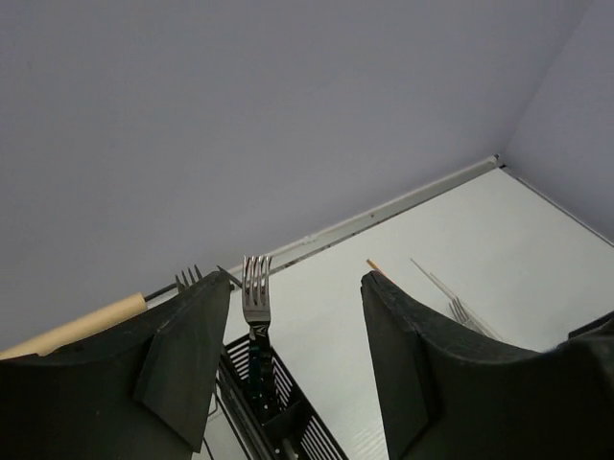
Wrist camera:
What is the true 3D distance from the point at (242, 386) to the point at (253, 225)? A rough figure will do. Write numbers in words.

twenty-seven centimetres

what depth is the point at (57, 241) at
A rough figure will do. Write numbers in words.

forty centimetres

What distance is the point at (87, 294) from the camera at? A rough figure will do. Write numbers in words.

forty-eight centimetres

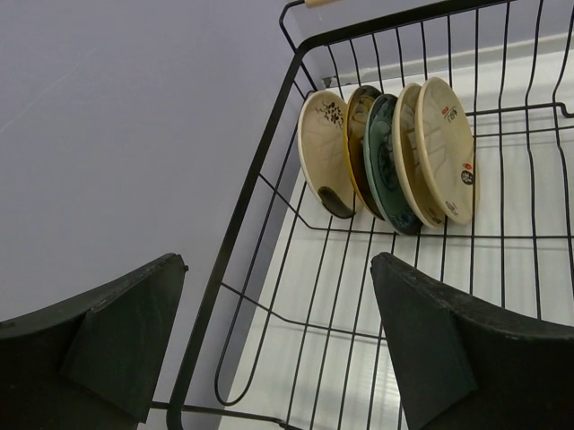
What is the true 3D distance from the point at (449, 101) to the point at (548, 192)? A rough figure will do. Write numbers in words.

fourteen centimetres

what depth is the point at (449, 101) at
A rough figure will do. Write numbers in words.

thirty-eight centimetres

What distance is the point at (19, 334) from the camera at? A rough figure will do. Write numbers in words.

seven centimetres

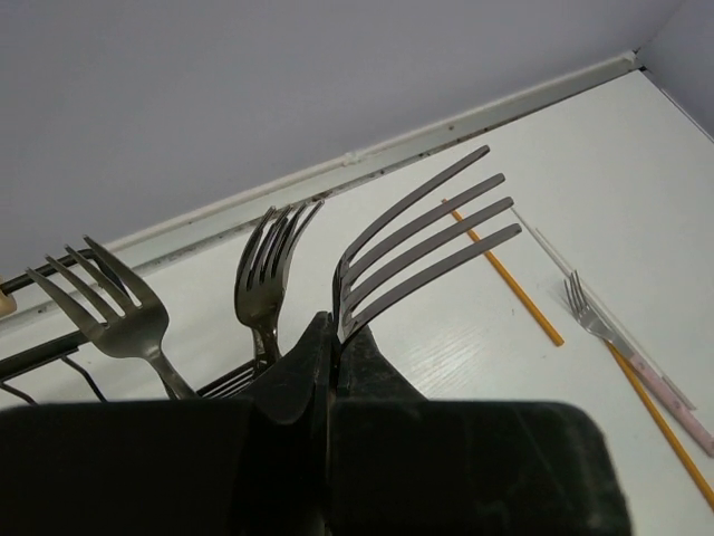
What is the true 3D distance from the point at (273, 184) to the point at (299, 144)? A rough figure will do. Write numbers in words.

five centimetres

what depth is the point at (20, 36) at
A rough figure will do. Write numbers in words.

twenty-one centimetres

What distance is the point at (299, 144) from the camera at? A rough figure will do. Write numbers in words.

forty-two centimetres

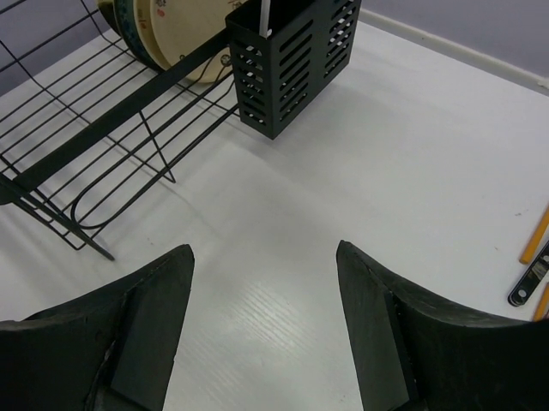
What is the true 3D distance from the point at (123, 395) to the point at (485, 24)? A rough figure will do. Write numbers in words.

fifty-eight centimetres

what depth is the point at (176, 335) at
A rough figure will do. Write numbers in words.

twelve centimetres

What distance is the point at (111, 306) from the camera at? A rough figure will do. Write numbers in words.

eight centimetres

